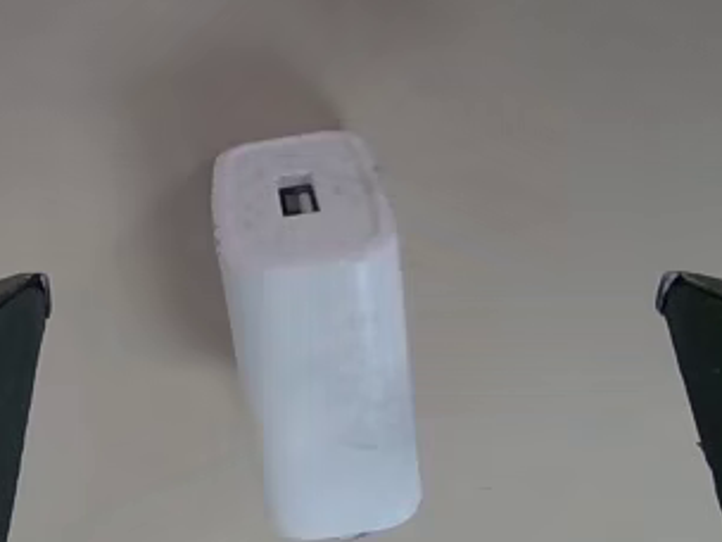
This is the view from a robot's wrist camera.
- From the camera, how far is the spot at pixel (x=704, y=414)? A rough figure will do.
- about 0.10 m
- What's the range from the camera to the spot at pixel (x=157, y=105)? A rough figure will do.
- about 0.14 m
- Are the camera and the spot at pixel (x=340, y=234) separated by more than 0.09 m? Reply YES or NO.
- YES
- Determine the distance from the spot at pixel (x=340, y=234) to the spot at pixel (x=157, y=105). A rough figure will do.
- about 0.04 m
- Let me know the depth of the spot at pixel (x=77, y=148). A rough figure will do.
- about 0.14 m
